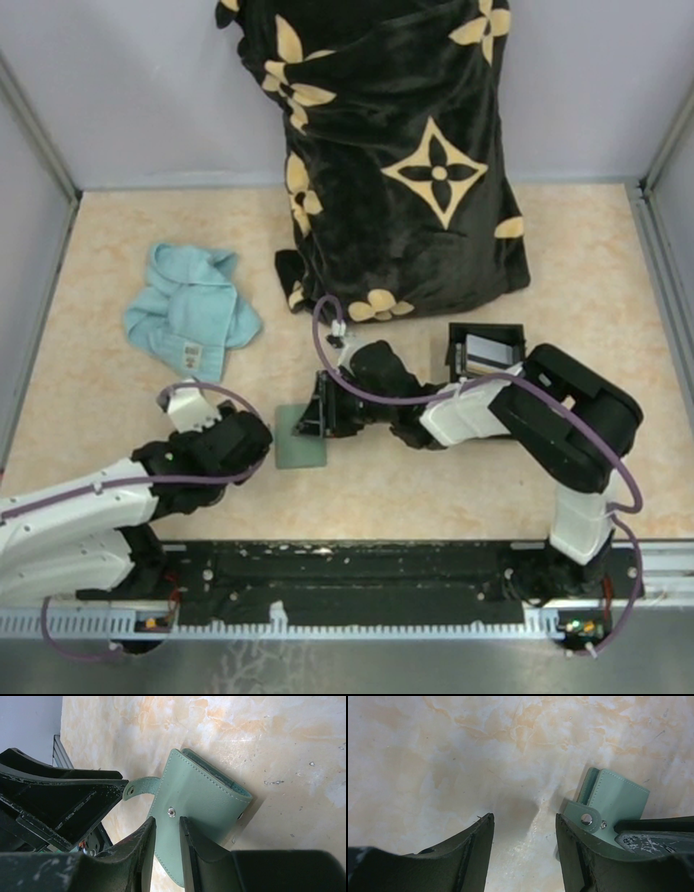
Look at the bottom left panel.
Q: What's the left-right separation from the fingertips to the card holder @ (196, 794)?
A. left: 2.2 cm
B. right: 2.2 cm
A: B. right: 2.2 cm
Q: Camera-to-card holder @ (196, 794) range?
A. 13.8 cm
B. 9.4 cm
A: A. 13.8 cm
